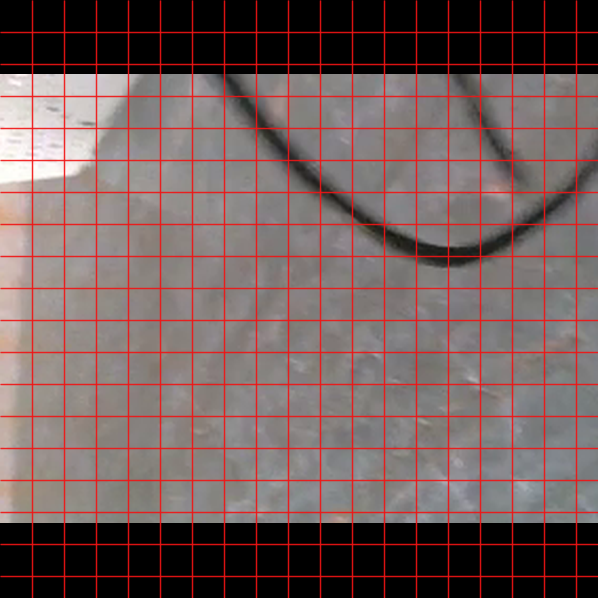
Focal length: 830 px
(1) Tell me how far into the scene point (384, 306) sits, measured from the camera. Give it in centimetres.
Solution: 25.5
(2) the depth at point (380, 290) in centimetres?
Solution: 25.9
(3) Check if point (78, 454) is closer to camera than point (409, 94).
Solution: no
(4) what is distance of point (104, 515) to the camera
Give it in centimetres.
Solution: 50.3
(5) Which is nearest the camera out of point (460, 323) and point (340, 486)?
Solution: point (460, 323)
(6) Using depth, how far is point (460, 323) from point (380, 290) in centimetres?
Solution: 4.3
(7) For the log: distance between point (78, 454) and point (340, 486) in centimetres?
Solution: 34.2
